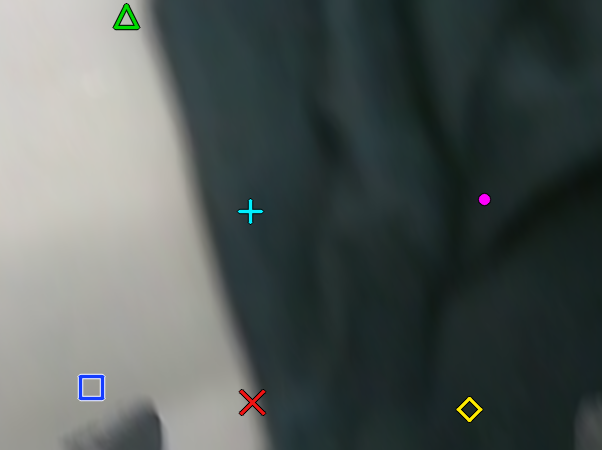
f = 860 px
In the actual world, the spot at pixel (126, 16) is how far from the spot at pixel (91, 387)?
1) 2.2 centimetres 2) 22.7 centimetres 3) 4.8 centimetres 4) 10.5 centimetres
4
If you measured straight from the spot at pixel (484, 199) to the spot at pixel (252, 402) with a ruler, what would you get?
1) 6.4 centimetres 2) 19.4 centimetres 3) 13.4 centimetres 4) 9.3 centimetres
4
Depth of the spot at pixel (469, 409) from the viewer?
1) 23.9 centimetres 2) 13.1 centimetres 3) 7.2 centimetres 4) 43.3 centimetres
1
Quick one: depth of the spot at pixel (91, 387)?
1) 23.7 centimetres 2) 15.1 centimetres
1
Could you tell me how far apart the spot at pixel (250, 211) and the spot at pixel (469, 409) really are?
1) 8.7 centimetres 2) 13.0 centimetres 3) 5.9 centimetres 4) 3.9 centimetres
1
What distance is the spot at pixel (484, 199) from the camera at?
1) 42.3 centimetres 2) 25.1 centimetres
2
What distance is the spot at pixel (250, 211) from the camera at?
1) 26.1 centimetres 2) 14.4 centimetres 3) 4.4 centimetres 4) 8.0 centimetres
1
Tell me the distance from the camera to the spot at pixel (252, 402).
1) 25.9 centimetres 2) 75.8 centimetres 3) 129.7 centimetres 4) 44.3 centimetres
1
